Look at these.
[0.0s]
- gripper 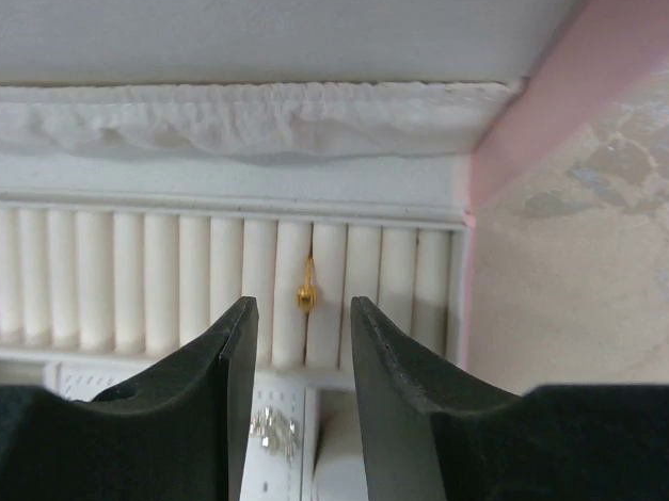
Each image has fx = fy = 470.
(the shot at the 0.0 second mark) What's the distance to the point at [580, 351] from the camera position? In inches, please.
About 9.6 inches.
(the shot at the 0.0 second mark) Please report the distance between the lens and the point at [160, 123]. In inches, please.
About 5.0 inches.
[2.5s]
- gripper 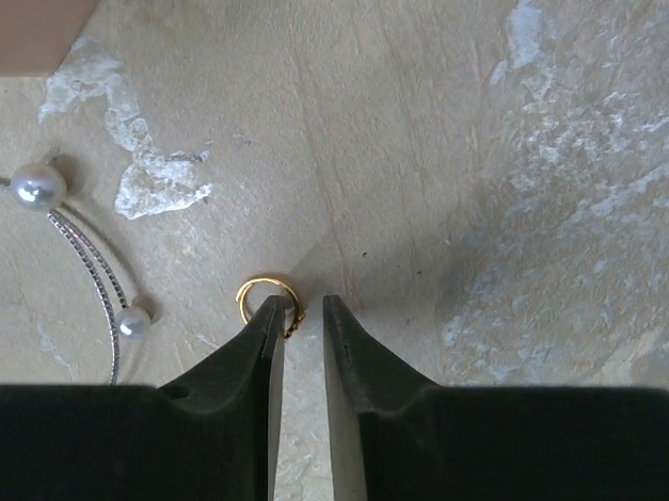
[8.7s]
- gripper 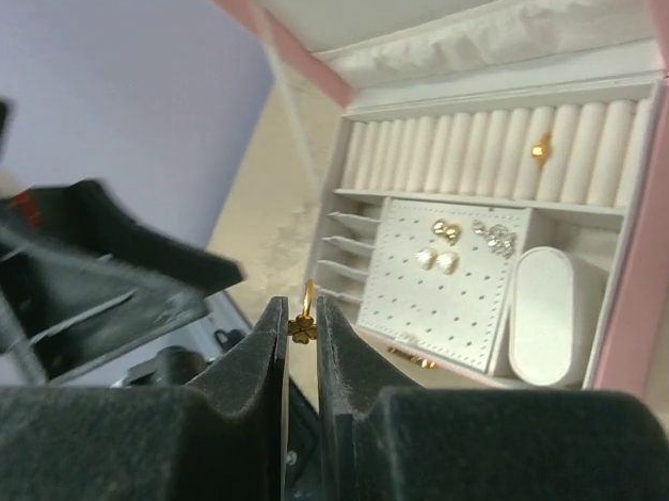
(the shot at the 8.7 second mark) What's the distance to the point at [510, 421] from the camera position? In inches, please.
About 1.3 inches.
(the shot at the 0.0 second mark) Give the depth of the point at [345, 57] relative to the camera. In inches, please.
About 4.0 inches.
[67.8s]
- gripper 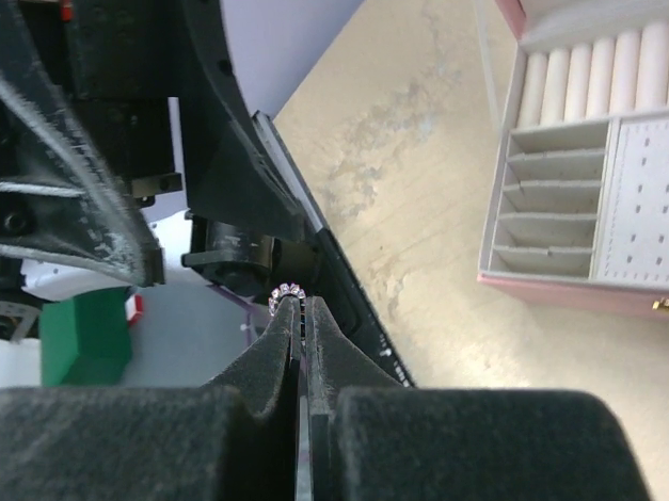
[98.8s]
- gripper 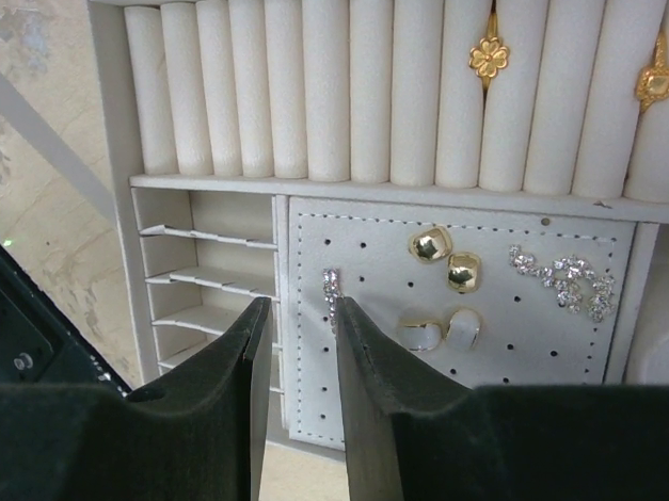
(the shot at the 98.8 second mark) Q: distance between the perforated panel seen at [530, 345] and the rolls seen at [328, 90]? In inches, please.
About 4.0 inches.
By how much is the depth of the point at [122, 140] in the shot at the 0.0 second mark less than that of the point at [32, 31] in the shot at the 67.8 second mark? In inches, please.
1.2 inches.
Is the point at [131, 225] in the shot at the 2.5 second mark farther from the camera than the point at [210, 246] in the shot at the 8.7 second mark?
No.
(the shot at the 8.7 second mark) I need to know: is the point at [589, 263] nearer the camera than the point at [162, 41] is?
Yes.
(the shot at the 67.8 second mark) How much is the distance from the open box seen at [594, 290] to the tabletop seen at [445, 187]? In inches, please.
About 7.9 inches.
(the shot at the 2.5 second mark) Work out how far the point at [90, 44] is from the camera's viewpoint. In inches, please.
About 5.2 inches.
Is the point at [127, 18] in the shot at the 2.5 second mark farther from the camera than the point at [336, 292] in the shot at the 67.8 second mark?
No.
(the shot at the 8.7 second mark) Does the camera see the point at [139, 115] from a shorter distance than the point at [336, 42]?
No.
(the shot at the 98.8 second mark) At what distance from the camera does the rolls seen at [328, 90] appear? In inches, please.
About 5.8 inches.
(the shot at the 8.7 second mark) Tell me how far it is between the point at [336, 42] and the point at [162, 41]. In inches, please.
About 13.1 inches.
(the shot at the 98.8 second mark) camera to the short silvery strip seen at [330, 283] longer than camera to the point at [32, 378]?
No.
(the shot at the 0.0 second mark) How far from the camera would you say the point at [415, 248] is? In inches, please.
About 7.0 inches.
